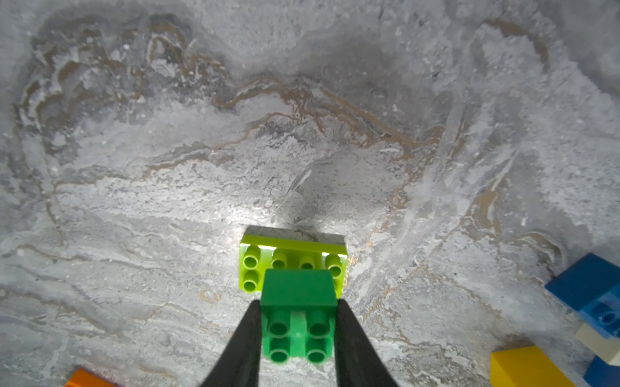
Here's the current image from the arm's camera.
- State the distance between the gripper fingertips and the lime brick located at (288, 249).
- The lime brick located at (288, 249) is 3.6 cm away.
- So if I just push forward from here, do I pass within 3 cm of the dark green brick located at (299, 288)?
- yep
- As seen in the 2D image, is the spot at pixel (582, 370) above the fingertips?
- Nope.
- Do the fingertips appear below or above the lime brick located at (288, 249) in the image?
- The fingertips appear below the lime brick located at (288, 249) in the image.
